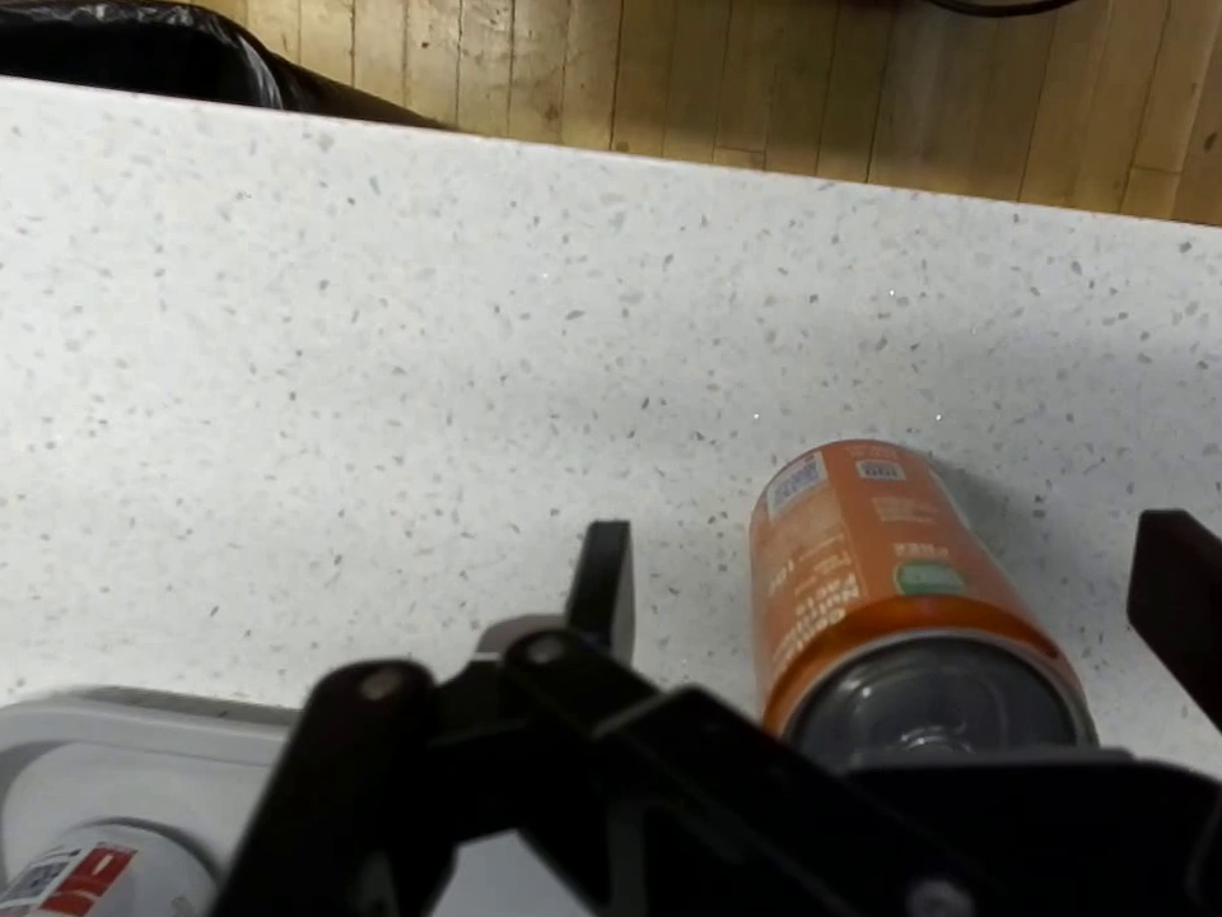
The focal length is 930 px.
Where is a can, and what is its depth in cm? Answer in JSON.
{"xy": [912, 666], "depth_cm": 14.9}
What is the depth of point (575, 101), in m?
1.035
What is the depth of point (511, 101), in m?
1.034
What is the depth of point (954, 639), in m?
0.148
